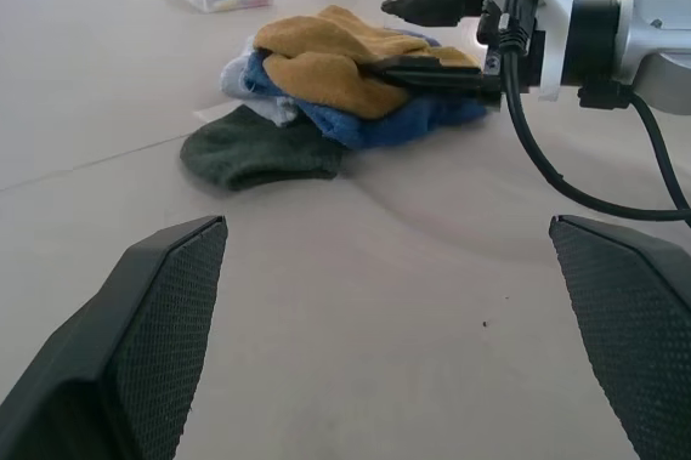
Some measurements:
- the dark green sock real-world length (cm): 9.1
